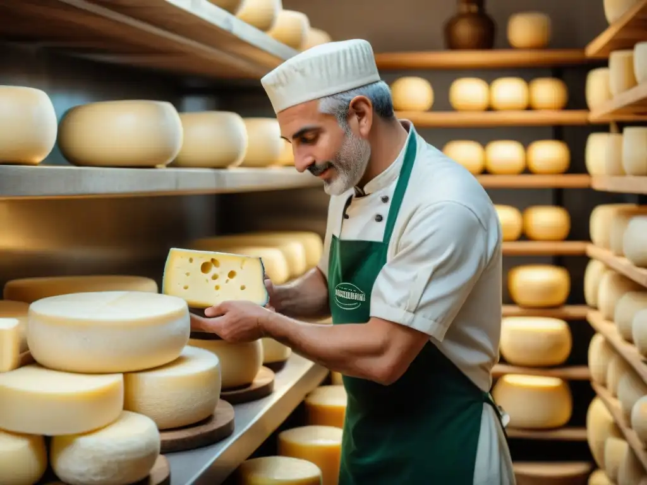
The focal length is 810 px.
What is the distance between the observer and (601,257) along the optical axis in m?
3.43

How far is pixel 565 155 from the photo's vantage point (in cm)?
410

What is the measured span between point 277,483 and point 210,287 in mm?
510

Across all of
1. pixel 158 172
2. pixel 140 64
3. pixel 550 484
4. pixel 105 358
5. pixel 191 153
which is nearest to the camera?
pixel 105 358

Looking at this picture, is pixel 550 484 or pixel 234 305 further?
pixel 550 484

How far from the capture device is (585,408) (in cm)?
438

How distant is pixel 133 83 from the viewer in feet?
8.96

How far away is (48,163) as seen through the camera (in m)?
2.14

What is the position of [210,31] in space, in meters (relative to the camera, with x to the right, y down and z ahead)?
(-0.29, -0.54, 2.08)

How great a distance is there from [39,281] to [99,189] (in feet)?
1.72

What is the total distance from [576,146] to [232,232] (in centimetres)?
193

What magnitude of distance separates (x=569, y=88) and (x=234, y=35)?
109 inches

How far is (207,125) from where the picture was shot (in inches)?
87.4

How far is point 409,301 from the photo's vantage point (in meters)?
1.61

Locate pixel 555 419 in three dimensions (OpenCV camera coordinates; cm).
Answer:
(113, 86, 391)

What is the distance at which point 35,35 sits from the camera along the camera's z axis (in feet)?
6.35

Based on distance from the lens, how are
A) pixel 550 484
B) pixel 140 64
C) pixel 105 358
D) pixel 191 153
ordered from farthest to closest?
pixel 550 484, pixel 140 64, pixel 191 153, pixel 105 358

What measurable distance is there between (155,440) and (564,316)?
3.04 metres

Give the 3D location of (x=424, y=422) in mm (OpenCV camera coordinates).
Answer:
(231, 413, 1844)

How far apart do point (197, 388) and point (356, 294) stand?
0.44m

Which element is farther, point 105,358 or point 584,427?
point 584,427

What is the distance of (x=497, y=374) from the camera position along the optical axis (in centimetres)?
405

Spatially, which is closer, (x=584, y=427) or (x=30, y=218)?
(x=30, y=218)
